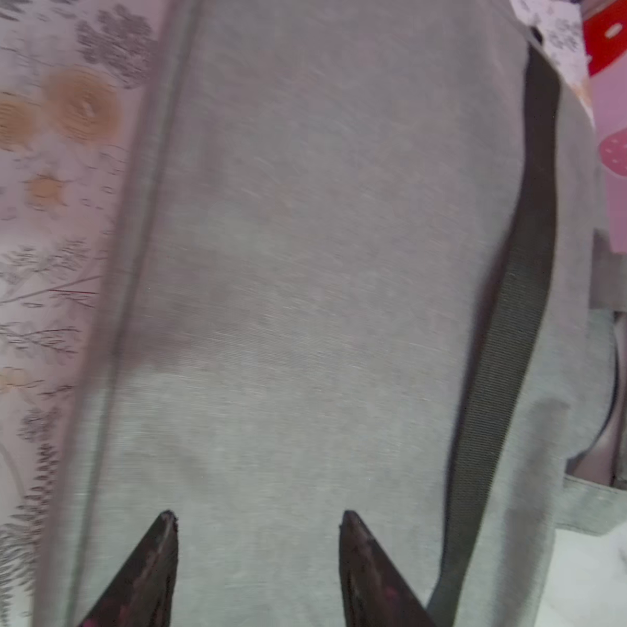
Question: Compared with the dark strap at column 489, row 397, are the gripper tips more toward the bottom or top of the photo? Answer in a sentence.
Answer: The gripper tips are nearer the bottom of the photo than the dark strap at column 489, row 397.

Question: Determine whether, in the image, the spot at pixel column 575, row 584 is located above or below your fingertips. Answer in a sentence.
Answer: The spot at pixel column 575, row 584 appears below the fingertips in the image.

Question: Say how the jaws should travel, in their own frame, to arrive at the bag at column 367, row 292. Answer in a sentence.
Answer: Shift 4.8 centimeters right, 2.6 centimeters up and 9.0 centimeters forward.

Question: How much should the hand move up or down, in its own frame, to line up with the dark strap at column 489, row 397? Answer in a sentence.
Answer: Shift 3.7 centimeters down.

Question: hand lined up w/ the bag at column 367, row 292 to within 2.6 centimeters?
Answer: no

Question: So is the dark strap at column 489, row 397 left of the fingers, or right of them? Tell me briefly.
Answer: From what I can see, right.

